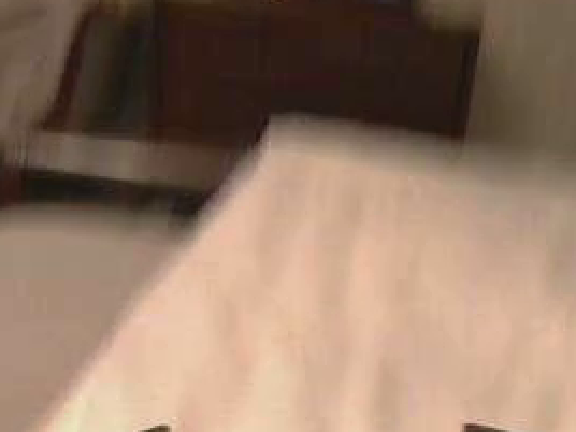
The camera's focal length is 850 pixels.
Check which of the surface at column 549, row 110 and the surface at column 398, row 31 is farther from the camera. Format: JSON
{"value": "surface at column 549, row 110"}

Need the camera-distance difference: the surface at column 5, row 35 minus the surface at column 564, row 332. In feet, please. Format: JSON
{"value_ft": 8.8}

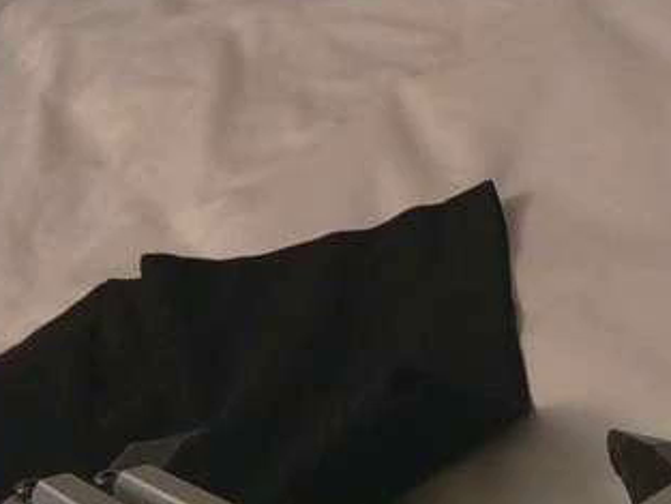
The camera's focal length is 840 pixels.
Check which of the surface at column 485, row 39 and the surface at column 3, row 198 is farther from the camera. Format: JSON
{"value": "surface at column 3, row 198"}

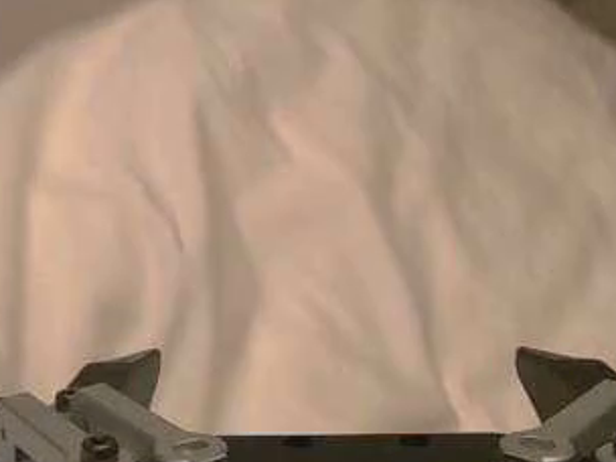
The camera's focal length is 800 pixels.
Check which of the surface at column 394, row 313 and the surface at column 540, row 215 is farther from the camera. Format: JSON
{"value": "surface at column 540, row 215"}

